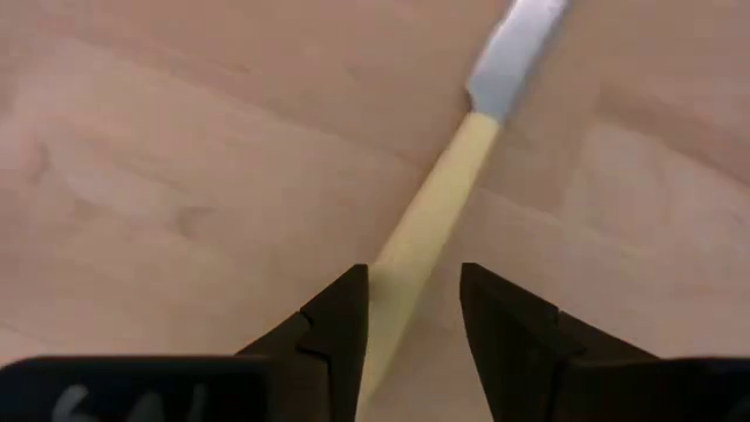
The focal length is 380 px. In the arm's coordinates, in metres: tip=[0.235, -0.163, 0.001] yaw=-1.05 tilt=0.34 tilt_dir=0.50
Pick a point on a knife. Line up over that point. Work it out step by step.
Knife: at (440, 205)
Spot straight below the gripper: (411, 274)
Error right in the picture ≈ 0.009 m
Error up in the picture ≈ 0.021 m
Picture right, in the arm's axes = (cos(yaw), sin(yaw)) = (cos(-1.05), sin(-1.05)) = (0.498, -0.867)
Picture up, in the arm's axes = (-sin(yaw), cos(yaw)) = (0.867, 0.498)
Move = error right * picture right + error up * picture up = 0.009 * (0.498, -0.867) + 0.021 * (0.867, 0.498) = (0.023, 0.003) m
Target = tip + move = (0.235, -0.163) + (0.023, 0.003) = (0.258, -0.160) m
Length of the move = sqrt(0.023^2 + 0.003^2) = 0.023 m
Lined up to begin with (within 0.02 m)? 0.023 >= 0.02, so no
